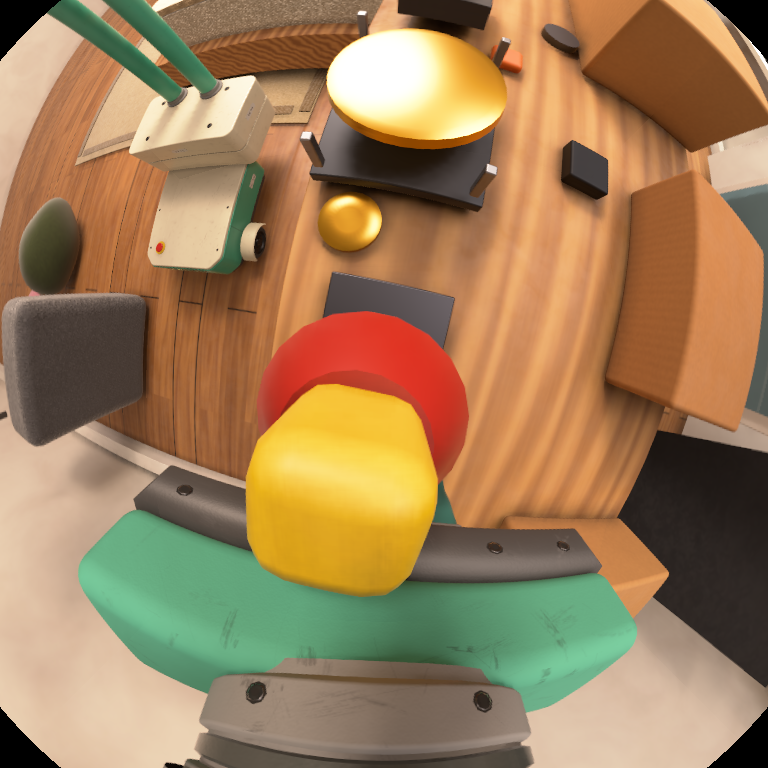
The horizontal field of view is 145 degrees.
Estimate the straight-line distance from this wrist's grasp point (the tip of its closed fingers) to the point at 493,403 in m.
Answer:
0.184

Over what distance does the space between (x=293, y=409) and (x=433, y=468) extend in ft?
0.078

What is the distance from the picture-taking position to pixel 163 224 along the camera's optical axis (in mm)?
762

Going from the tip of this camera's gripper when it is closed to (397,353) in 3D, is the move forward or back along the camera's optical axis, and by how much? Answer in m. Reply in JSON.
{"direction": "back", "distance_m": 0.140}

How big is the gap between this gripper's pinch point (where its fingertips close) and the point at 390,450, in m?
0.169

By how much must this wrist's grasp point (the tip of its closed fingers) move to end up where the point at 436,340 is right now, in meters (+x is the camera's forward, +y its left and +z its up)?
(0.076, -0.054, 0.064)

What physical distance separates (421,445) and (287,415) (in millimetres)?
21

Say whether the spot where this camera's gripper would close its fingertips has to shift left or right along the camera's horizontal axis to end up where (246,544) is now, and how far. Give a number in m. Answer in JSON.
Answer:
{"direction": "left", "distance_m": 0.025}

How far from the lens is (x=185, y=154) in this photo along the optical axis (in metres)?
0.602

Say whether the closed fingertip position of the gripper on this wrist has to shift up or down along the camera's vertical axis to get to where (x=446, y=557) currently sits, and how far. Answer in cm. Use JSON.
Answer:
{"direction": "down", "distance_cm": 1.9}

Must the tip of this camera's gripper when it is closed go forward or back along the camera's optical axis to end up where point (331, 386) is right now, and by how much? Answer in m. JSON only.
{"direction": "back", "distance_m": 0.147}

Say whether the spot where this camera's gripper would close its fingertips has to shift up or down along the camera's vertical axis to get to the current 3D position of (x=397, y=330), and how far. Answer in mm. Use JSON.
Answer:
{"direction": "up", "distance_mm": 36}

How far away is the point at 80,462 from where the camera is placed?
0.955 metres

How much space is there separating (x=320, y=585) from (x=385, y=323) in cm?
5.8

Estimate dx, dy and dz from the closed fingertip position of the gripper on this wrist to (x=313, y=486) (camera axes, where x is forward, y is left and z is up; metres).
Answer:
(-0.174, 0.004, 0.011)

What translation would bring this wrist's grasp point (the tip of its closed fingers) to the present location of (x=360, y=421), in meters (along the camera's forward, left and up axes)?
(-0.162, -0.001, 0.017)

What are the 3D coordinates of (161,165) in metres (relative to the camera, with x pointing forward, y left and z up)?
(0.649, 0.773, 0.759)

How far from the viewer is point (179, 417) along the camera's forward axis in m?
1.160

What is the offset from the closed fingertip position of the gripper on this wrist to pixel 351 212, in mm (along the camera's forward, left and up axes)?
(70, 29, 200)

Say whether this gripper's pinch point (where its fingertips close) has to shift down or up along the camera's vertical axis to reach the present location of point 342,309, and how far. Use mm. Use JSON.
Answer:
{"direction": "up", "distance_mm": 93}
